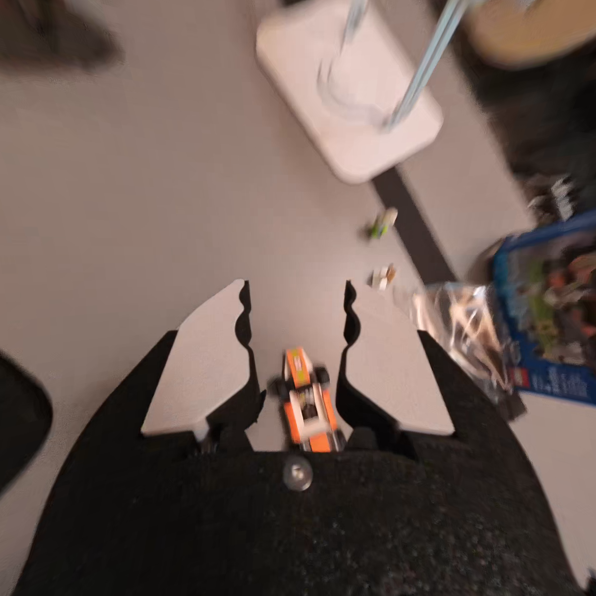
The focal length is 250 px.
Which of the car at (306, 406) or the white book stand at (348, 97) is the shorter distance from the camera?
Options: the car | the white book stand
the car
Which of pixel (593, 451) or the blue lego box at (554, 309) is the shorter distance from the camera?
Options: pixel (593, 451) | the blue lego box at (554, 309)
the blue lego box at (554, 309)
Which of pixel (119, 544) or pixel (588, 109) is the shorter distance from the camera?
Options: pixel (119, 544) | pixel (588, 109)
pixel (119, 544)
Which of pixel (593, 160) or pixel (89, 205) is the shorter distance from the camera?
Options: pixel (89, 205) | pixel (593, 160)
pixel (89, 205)
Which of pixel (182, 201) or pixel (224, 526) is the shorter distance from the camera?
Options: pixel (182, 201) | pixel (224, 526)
pixel (224, 526)
